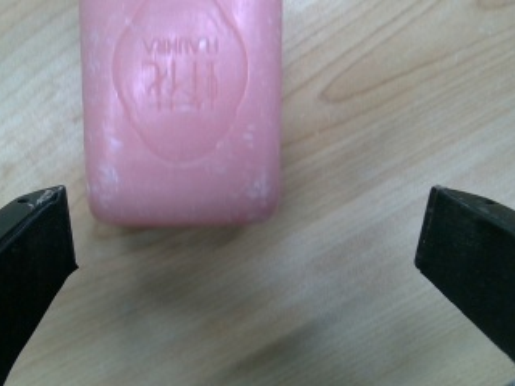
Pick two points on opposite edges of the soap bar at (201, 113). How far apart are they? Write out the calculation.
True span ≈ 4.9 cm
Endpoints: (84, 113), (279, 113)
Apparent span = 279 − 84 = 195 px
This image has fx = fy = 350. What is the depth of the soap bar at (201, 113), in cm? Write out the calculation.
Distance from the camera = focal length × true span ÷ apparent span = 350 × 4.9 ÷ 195 = 8.8 cm
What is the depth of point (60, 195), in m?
0.083
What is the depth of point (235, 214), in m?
0.090
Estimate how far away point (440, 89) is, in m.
0.116
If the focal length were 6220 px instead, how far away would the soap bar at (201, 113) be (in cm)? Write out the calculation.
Distance from the camera = focal length × true span ÷ apparent span = 6220 × 4.9 ÷ 195 = 156.3 cm
